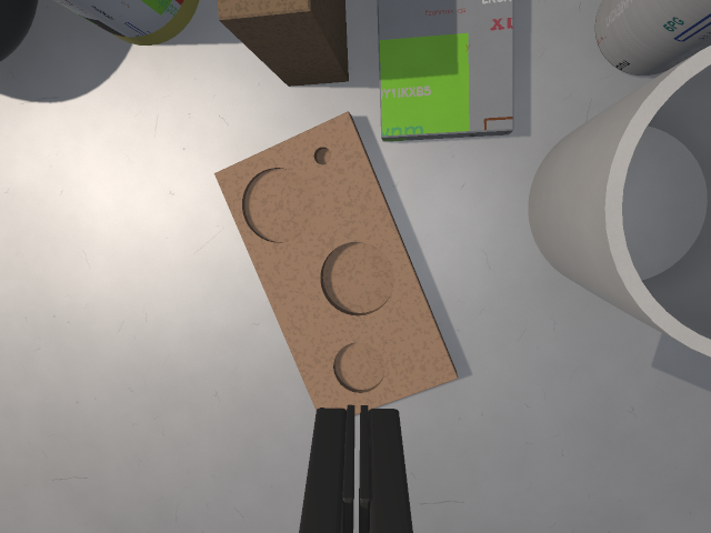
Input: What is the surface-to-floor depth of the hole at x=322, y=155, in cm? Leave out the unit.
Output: 0.7
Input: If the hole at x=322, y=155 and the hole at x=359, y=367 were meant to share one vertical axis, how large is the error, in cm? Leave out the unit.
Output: 12.3
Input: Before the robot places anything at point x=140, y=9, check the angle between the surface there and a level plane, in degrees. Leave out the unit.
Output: 90
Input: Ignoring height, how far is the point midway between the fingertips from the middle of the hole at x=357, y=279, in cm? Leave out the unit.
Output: 2.5
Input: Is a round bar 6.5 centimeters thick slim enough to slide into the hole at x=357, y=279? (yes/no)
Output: no
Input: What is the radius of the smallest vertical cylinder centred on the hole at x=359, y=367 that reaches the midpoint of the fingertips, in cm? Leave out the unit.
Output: 4.7
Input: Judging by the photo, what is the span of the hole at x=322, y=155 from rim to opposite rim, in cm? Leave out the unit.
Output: 1.0
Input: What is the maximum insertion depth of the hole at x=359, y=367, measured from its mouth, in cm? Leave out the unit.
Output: 0.5
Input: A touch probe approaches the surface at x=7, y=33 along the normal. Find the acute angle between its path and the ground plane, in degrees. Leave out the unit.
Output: 14
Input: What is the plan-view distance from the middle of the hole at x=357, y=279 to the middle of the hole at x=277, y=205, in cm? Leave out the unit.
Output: 6.2
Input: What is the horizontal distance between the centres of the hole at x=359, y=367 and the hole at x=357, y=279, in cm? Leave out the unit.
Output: 5.2
